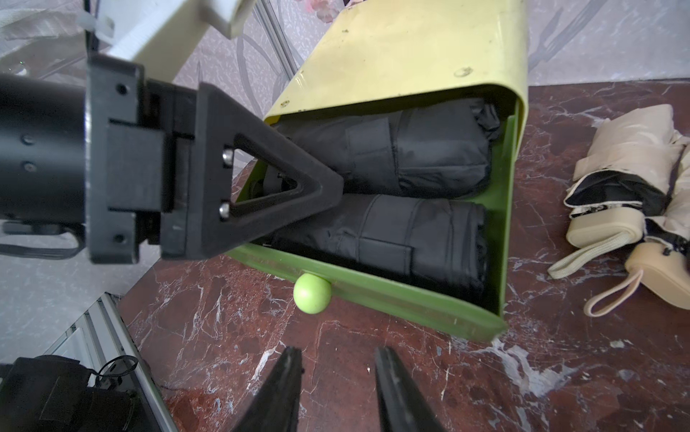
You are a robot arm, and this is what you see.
Would the tool's pointing direction hit within 0.05 m of the knob?
a: No
b: Yes
b
Project the fingertip-to-knob vector onto the approach axis: how long is it?
a: 0.045 m
b: 0.192 m
c: 0.093 m
a
